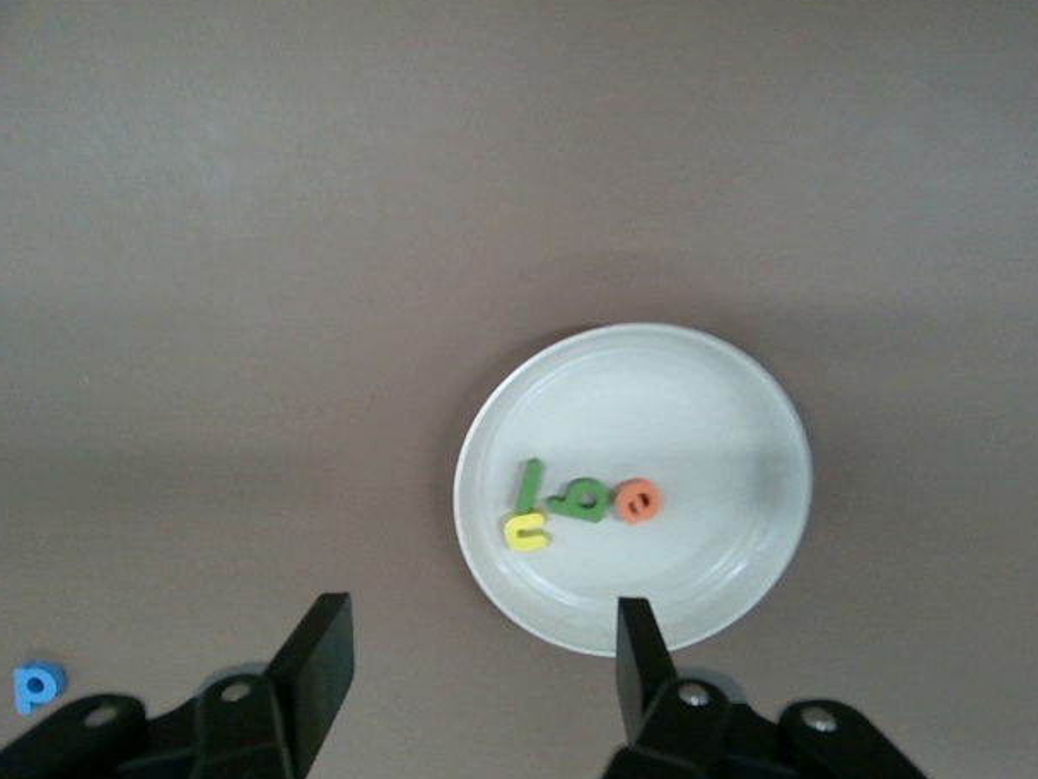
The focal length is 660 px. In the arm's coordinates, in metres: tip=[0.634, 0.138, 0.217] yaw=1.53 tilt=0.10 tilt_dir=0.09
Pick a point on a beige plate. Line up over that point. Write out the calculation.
Beige plate: at (699, 419)
Spot straight below the gripper: (503, 416)
Offset right in the image ~ 0.111 m
Offset up in the image ~ -0.005 m
Image right, in the arm's axes = (cos(yaw), sin(yaw)) = (cos(1.53), sin(1.53)) = (0.041, 0.999)
Image up, in the arm's axes = (-sin(yaw), cos(yaw)) = (-0.999, 0.041)
Move = offset right * image right + offset up * image up = 0.111 * (0.041, 0.999) + (-0.005) * (-0.999, 0.041) = (0.010, 0.111) m
New position = tip + move = (0.634, 0.138) + (0.010, 0.111) = (0.644, 0.249) m
Distance to move = sqrt(0.010**2 + 0.111**2) = 0.111 m
Lined up already (within 0.02 m)? 0.111 >= 0.02, so no
